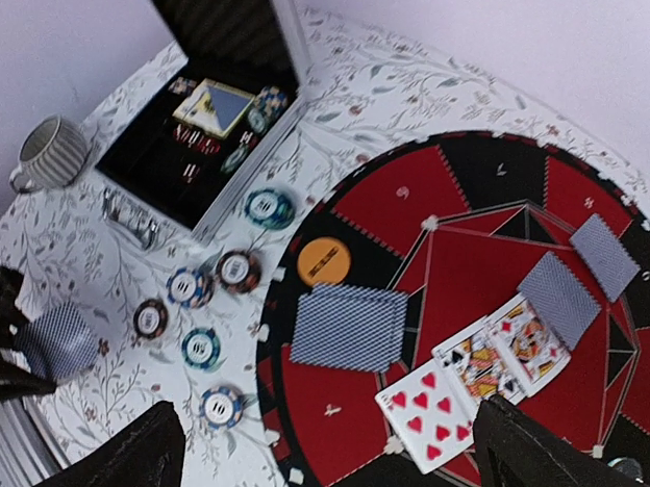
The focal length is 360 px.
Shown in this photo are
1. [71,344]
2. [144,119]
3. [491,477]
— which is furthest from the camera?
[144,119]

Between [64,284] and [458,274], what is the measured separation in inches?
17.71

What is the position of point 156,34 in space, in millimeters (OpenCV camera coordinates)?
(-321, -398, 545)

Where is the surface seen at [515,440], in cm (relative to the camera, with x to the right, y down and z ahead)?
(4.8, 5.0, 7.2)

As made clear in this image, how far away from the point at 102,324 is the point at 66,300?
0.242ft

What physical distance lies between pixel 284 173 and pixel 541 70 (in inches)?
13.62

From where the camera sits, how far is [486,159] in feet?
1.176

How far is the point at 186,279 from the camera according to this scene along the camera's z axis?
32.0cm

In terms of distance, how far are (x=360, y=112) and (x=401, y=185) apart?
11.3 centimetres

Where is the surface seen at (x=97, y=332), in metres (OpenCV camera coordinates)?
(-0.251, 0.098, 0.329)

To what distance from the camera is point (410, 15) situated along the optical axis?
0.417 m

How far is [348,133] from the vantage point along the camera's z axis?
39.1 cm

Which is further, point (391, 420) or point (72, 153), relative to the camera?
point (72, 153)

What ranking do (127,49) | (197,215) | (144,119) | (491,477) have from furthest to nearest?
1. (127,49)
2. (144,119)
3. (197,215)
4. (491,477)

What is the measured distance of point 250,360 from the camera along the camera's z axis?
30.5 centimetres

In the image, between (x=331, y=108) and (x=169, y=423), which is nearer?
(x=169, y=423)

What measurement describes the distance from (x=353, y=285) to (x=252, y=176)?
0.161 m

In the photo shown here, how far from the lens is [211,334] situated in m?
0.315

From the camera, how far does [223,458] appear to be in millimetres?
270

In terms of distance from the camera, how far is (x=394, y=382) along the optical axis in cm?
28.3

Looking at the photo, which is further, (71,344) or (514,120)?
(514,120)

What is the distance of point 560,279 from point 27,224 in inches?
27.17

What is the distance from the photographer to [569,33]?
0.942 ft
